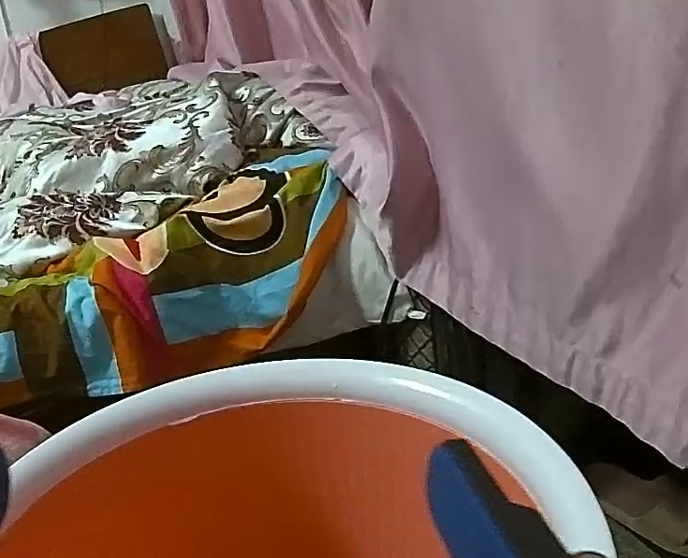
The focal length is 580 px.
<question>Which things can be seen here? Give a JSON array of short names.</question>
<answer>["orange tub with white rim", "bed", "floral quilt", "multicoloured sheet", "pink curtain", "brown panel", "blue and black gripper finger"]</answer>
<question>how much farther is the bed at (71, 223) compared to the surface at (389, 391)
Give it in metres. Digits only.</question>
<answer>0.490</answer>
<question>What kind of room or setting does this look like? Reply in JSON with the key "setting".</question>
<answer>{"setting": "bedroom"}</answer>
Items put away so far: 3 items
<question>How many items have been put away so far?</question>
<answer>So far, 3 items have been put away.</answer>
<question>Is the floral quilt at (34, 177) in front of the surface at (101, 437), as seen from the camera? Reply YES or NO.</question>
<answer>NO.</answer>
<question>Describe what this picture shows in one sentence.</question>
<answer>An orange tub with a white rim is in the foreground, with a bed covered in patterned bedding and pink curtains behind it.</answer>
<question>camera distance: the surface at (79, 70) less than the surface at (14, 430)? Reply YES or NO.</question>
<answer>NO.</answer>
